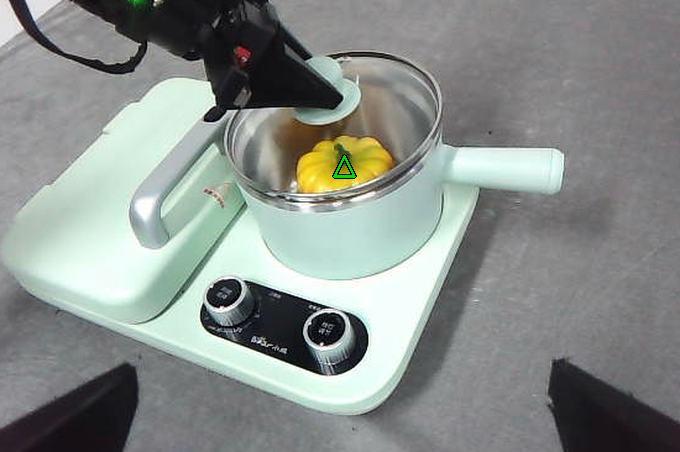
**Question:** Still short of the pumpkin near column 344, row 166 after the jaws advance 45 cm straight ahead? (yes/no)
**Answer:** no

